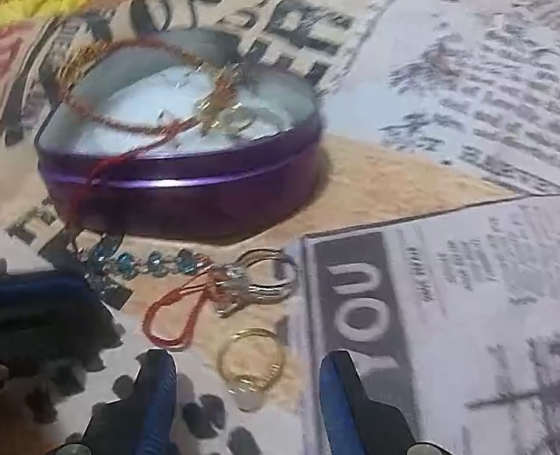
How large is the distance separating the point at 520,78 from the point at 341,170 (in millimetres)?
109

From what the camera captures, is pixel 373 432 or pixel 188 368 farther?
pixel 188 368

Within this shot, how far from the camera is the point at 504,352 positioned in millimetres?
129

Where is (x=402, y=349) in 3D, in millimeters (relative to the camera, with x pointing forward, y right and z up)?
(132, 36, -35)

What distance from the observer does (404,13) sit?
233mm

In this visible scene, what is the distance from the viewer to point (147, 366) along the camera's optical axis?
0.347 ft

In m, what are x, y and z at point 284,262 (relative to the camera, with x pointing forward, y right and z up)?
(0.158, 0.001, -0.012)

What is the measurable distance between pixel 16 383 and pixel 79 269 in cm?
4.5

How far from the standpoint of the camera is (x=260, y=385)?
0.129 m

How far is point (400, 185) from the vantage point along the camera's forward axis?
17.3 centimetres

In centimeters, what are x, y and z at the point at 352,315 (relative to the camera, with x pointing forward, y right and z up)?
(14.1, 2.2, -2.6)

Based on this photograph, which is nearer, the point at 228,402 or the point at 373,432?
the point at 373,432

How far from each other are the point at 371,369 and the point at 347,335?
13 mm

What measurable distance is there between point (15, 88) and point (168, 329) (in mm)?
199

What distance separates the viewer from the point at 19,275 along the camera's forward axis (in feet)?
0.398

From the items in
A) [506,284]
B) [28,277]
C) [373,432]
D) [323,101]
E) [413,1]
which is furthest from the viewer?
[413,1]

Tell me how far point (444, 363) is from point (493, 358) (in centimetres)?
1.6

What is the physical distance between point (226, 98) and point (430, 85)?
9.5 centimetres

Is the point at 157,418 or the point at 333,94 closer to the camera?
the point at 157,418

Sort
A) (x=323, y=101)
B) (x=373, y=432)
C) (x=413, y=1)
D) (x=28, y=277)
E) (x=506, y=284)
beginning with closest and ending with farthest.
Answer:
(x=373, y=432) → (x=28, y=277) → (x=506, y=284) → (x=323, y=101) → (x=413, y=1)

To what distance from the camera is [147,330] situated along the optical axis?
0.138 meters

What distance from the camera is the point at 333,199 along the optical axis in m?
0.173

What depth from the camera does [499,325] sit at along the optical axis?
0.441 feet
